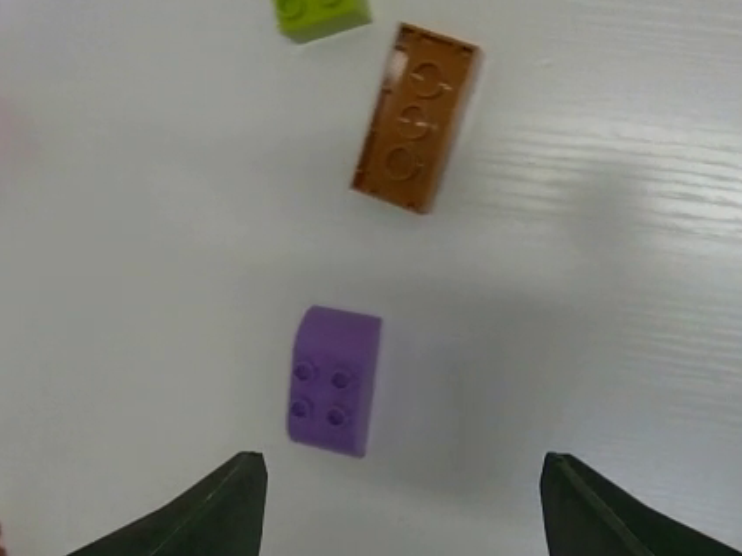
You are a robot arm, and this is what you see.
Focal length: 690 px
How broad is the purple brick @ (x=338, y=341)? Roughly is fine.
I'd estimate 0.03 meters.
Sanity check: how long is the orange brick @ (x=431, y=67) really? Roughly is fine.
I make the orange brick @ (x=431, y=67) about 0.06 meters.
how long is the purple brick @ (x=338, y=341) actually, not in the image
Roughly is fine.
Estimated 0.06 meters.
